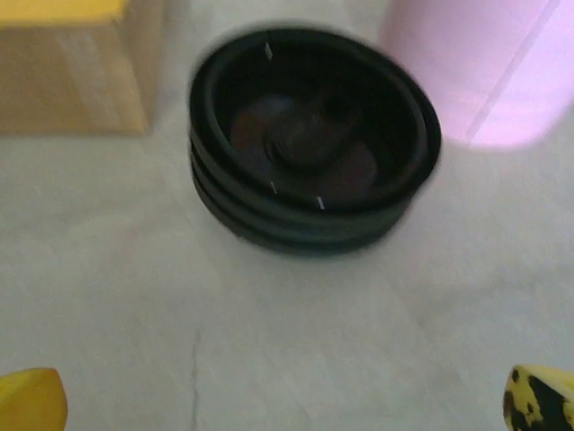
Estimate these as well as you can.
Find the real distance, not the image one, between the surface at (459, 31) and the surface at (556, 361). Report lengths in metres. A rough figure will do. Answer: 0.13m
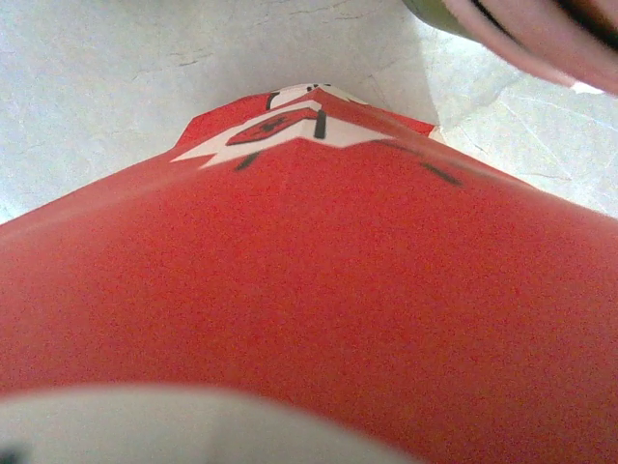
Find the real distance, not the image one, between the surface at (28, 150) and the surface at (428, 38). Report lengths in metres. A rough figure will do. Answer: 0.20m
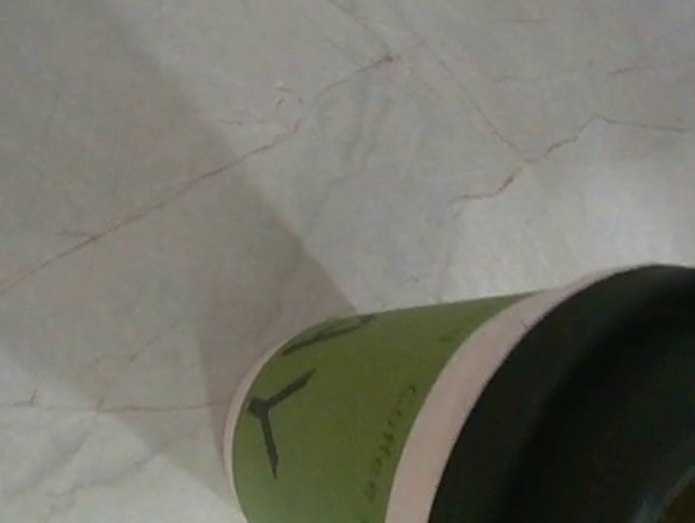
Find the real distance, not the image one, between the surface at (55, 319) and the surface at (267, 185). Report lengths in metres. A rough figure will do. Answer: 0.06m
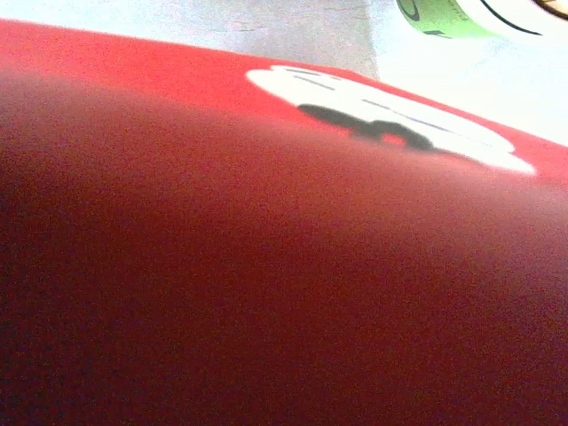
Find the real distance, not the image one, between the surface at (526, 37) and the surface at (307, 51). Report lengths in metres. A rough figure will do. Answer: 0.13m
